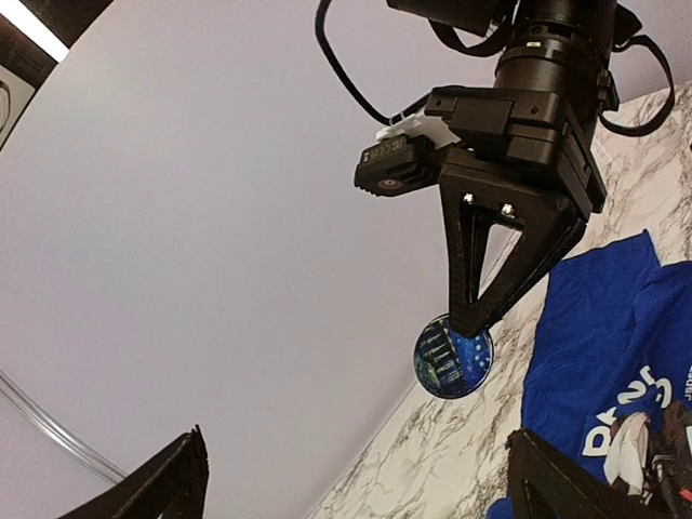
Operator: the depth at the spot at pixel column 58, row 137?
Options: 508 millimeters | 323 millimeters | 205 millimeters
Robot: 508 millimeters
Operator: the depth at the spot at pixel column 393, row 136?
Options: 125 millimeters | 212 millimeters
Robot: 212 millimeters
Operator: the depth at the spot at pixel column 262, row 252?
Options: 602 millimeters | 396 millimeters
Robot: 602 millimeters
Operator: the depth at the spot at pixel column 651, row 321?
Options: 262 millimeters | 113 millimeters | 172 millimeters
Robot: 262 millimeters
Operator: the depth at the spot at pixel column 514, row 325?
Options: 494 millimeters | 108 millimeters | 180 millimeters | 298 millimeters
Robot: 494 millimeters
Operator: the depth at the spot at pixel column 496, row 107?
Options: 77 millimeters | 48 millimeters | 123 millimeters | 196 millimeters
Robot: 123 millimeters
